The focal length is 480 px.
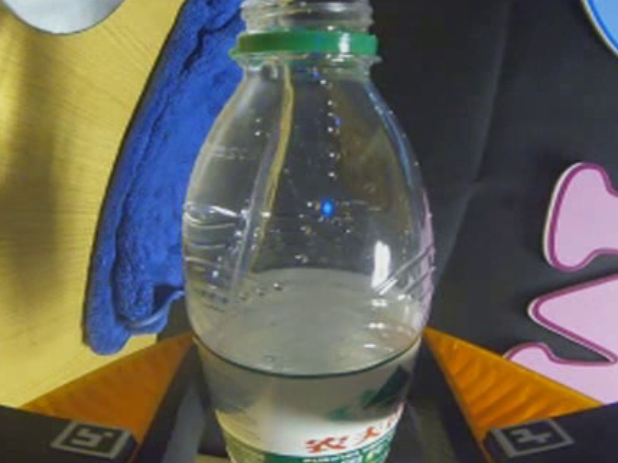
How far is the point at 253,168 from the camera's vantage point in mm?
101

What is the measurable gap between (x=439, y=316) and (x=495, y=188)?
0.173 meters

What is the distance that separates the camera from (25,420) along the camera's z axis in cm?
8.0

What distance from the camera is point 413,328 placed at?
11.7cm

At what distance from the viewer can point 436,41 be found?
0.456m

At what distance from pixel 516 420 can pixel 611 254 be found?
44.9cm

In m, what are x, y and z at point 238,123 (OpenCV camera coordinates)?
(-0.016, -0.028, 0.103)

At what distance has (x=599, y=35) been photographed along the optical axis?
40.6cm

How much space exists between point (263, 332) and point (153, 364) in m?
0.042

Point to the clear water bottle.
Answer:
[306,211]

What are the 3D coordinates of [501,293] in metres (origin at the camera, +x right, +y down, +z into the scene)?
(0.211, 0.084, 0.475)

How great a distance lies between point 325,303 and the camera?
107mm

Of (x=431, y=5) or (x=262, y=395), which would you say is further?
(x=431, y=5)

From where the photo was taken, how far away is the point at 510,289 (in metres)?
0.472

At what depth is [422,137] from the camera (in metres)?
0.486

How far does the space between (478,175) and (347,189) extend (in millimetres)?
414

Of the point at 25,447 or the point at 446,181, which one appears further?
the point at 446,181

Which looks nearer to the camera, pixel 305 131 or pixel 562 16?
pixel 305 131
